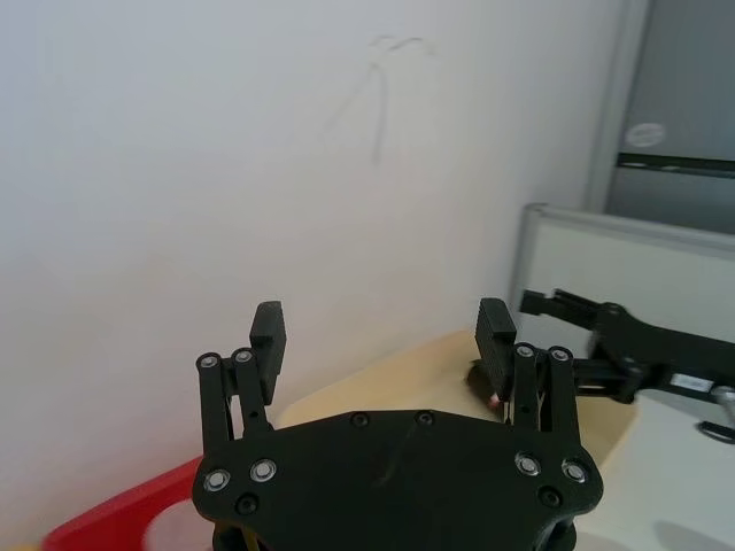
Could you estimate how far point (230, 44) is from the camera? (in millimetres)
Approximately 372 millimetres.
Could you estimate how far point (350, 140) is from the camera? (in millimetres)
Approximately 490 millimetres.
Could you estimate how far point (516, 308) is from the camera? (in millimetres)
Approximately 886 millimetres.
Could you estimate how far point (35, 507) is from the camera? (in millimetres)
Approximately 356 millimetres.
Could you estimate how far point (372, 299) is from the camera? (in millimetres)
Approximately 603 millimetres.
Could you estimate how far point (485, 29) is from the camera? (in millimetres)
Approximately 568 millimetres.
